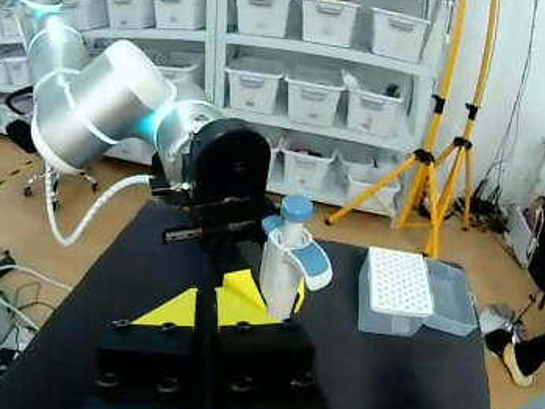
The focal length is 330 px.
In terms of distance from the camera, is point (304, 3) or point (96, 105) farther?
point (304, 3)

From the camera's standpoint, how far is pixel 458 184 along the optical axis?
2.217 m

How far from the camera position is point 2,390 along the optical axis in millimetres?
274

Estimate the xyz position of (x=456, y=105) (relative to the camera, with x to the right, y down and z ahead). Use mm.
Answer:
(1257, -602, 1888)

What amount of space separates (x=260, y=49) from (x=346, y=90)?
0.653m

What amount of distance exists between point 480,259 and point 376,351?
181.9cm

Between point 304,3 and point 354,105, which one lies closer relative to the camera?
point 304,3

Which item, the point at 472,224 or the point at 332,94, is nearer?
the point at 332,94

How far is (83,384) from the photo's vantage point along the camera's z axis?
33.0cm

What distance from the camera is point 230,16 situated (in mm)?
1519

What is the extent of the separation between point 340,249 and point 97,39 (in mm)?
2355

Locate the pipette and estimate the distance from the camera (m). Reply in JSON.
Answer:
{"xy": [290, 257], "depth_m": 0.191}

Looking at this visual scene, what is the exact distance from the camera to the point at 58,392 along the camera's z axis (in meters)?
0.308

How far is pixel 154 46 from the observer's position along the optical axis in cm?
202.2

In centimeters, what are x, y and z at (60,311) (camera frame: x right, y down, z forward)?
(-31.2, 17.3, 41.0)

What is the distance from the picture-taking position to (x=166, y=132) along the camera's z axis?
358mm

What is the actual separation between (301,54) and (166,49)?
0.932m

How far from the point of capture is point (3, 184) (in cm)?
175.5
